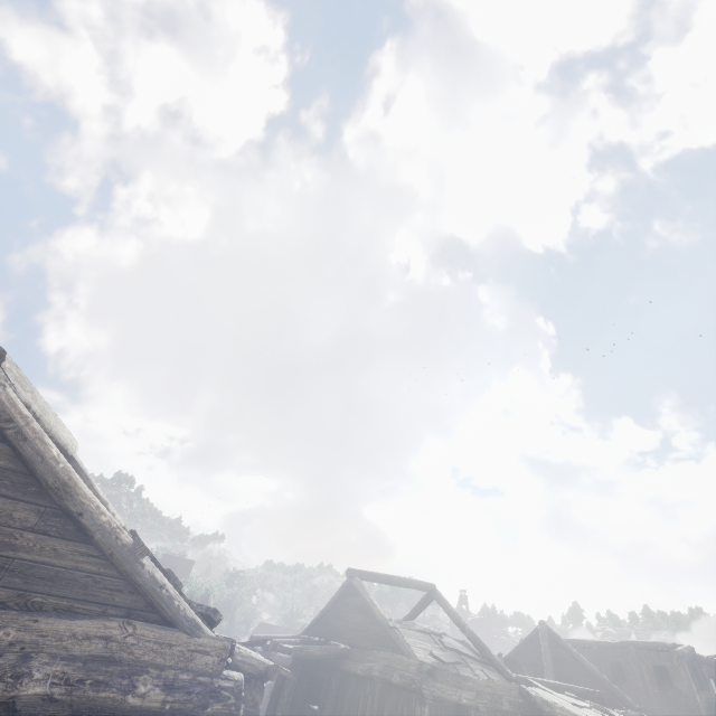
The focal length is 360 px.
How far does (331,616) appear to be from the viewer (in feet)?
54.6

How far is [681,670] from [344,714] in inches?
781

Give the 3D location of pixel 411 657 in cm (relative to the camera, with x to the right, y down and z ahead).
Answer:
(184, 1034, 1237)

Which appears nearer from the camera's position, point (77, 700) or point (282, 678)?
point (77, 700)

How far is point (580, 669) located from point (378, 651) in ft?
45.8

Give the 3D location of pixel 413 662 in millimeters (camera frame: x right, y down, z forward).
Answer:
(1882, 10358, 12164)

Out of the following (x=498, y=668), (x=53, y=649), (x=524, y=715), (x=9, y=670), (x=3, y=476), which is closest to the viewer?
(x=9, y=670)

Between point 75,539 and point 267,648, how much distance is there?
14.9 meters

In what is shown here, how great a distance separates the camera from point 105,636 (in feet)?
14.6

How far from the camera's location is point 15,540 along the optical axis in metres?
4.49

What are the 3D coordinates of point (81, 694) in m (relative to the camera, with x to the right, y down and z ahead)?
(-3.12, 3.79, 4.03)

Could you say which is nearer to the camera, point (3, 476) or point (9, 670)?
point (9, 670)

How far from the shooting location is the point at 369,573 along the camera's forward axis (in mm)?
16875

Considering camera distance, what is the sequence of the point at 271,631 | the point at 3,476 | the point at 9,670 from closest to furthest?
the point at 9,670
the point at 3,476
the point at 271,631

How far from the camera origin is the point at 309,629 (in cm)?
1753

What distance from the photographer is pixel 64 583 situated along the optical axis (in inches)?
179

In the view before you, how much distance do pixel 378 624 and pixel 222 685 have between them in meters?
11.6

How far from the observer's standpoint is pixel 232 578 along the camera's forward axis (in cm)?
6788

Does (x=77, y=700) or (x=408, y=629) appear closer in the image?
(x=77, y=700)

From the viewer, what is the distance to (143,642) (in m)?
4.61

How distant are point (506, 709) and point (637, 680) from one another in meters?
15.1

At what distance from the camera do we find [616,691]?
17750mm

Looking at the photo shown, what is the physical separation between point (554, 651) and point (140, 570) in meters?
25.7
